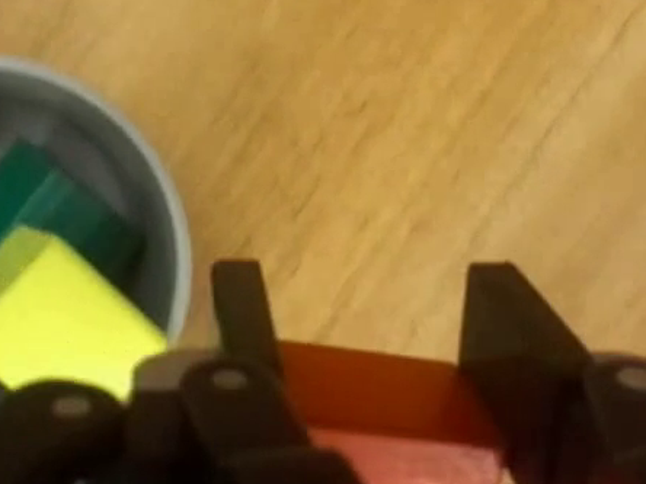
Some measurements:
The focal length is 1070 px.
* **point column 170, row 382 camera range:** 14.0 centimeters
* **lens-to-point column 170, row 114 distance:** 27.6 centimeters
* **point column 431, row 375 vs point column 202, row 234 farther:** Point column 202, row 234
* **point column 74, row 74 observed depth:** 26.9 centimeters
